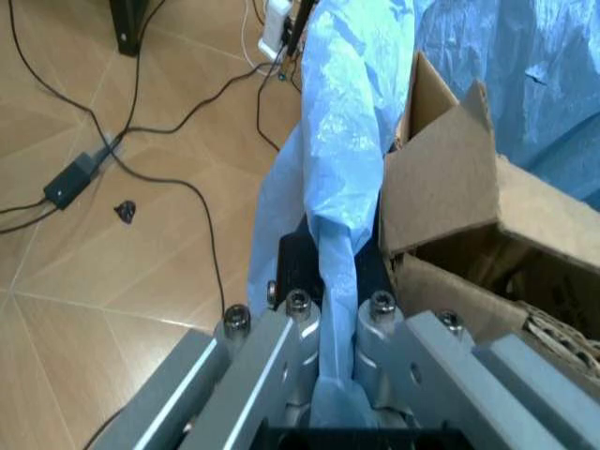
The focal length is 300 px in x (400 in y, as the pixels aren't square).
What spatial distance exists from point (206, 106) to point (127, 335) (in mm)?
611

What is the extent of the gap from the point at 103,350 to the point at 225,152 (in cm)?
54.9

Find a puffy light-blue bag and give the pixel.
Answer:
(342, 141)

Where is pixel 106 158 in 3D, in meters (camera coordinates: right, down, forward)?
(-0.571, -0.152, 0.886)

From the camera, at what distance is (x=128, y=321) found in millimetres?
759

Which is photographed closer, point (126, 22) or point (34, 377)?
point (34, 377)

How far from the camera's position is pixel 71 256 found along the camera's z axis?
0.773m

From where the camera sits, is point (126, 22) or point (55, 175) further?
point (126, 22)

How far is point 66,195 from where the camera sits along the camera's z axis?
79.6 cm

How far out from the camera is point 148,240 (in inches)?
33.11

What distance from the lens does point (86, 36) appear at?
1.021 meters

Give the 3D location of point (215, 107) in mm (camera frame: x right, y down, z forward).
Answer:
(-299, -318, 1065)

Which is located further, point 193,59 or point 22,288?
point 193,59

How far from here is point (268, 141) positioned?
1.079 metres

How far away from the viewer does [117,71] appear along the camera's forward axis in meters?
1.003

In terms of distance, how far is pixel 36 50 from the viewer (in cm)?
95.0

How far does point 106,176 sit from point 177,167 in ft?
0.641

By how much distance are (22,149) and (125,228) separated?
32.9 centimetres
